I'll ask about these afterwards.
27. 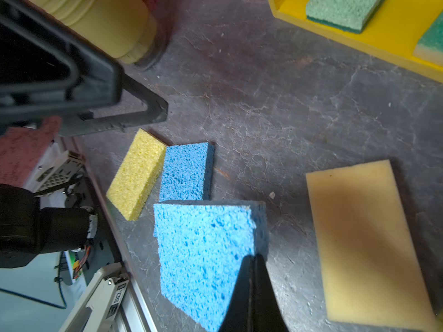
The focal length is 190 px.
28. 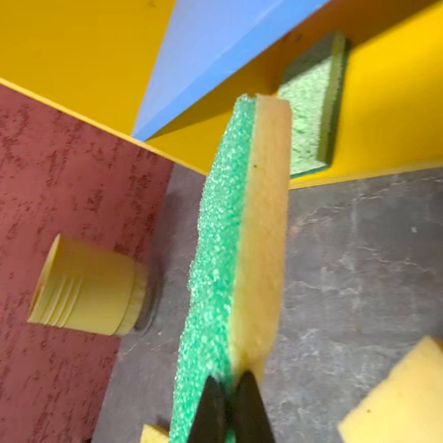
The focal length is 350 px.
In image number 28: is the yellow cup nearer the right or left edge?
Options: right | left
left
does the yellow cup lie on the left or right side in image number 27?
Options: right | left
left
